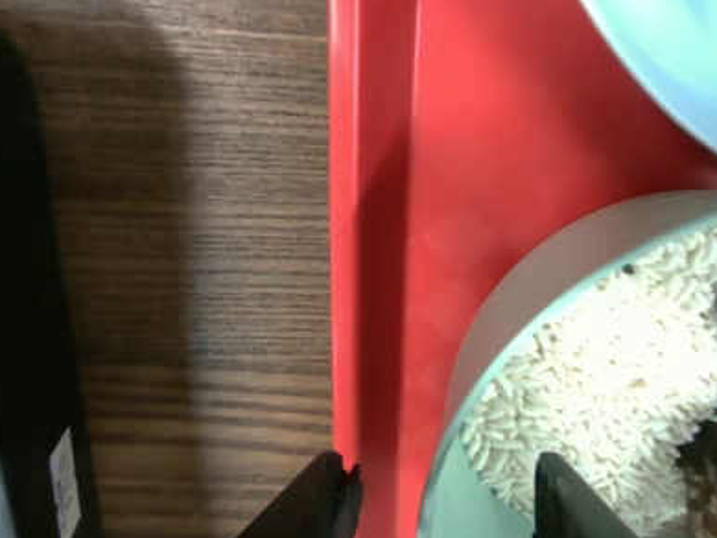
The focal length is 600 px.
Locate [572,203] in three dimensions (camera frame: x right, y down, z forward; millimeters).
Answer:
(48, -15, 128)

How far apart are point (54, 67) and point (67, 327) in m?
0.05

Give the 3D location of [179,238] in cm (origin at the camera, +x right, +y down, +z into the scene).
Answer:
(-3.7, -0.6, 13.4)

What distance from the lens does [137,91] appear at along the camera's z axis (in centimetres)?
12.4

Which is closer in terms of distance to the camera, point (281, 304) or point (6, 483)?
point (6, 483)

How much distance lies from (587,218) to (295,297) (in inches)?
2.64

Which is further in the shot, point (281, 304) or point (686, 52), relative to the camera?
point (281, 304)

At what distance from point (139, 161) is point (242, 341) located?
45 mm

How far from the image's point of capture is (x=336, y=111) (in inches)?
4.52

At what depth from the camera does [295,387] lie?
14.7cm

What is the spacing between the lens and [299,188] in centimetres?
13.0

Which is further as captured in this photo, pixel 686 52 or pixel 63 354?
pixel 63 354

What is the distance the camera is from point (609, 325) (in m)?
0.12

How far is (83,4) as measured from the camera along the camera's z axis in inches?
4.65

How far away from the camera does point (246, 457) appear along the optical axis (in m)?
0.15

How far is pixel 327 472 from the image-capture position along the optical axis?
8.6cm

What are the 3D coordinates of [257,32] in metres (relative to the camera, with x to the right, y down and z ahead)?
(-0.019, -0.045, 0.119)

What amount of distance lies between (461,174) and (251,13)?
0.169 ft

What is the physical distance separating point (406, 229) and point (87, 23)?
0.236 feet

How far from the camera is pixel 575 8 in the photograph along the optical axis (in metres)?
0.11

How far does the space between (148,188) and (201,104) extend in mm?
21
